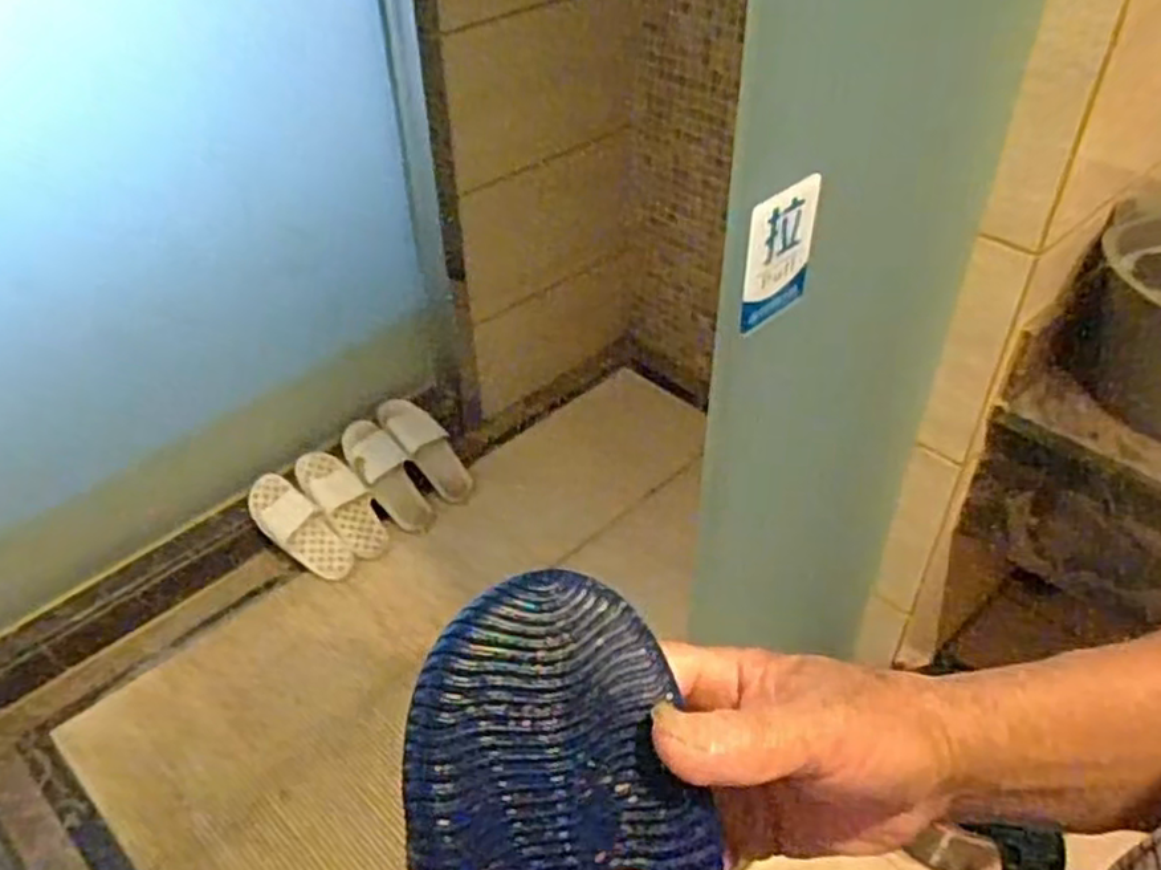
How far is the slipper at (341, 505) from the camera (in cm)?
184.0
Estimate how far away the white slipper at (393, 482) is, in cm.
189.2
